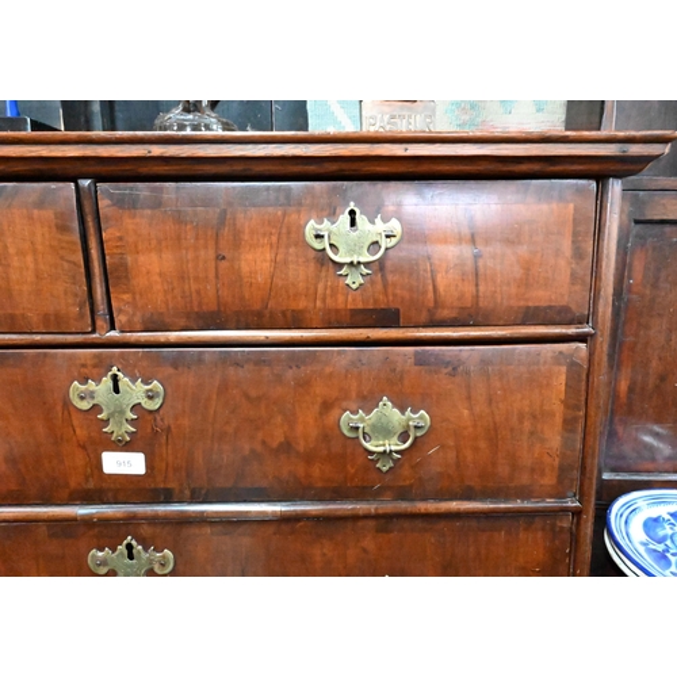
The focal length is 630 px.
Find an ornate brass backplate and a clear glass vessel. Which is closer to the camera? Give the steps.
Ornate brass backplate: at (354, 241), depth ≈ 56.7 cm
Clear glass vessel: at (192, 118), depth ≈ 69.8 cm
Depths: 56.7 < 69.8
Answer: ornate brass backplate
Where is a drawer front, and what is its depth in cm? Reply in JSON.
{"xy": [306, 286], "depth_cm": 57.7}
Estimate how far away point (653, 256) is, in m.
0.72
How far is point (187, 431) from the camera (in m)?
0.60
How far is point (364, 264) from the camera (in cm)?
57.4
